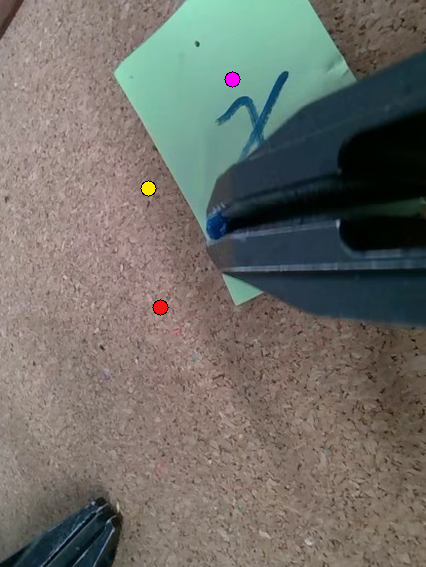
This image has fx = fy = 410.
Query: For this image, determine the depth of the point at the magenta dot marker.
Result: The depth is 4.1 inches.
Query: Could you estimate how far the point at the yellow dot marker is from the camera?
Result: Approximately 4.8 inches.
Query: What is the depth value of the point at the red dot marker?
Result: Close to 4.8 inches.
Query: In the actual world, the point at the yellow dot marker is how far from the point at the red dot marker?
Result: About 1.4 inches.
